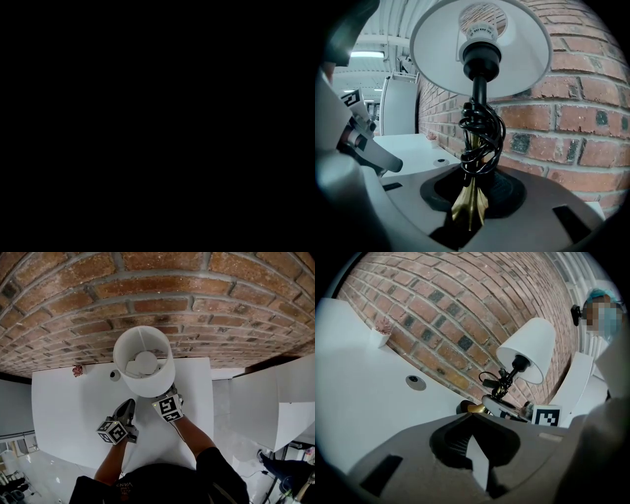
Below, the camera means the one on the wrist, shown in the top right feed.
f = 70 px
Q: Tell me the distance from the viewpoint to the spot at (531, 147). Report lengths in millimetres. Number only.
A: 123
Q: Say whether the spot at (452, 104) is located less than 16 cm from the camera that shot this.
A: No
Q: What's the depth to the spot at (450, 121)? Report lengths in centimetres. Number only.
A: 33.2
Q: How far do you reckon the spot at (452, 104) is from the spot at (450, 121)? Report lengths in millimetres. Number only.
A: 79
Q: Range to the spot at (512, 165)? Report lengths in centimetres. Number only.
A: 14.7
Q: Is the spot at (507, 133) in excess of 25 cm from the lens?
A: No
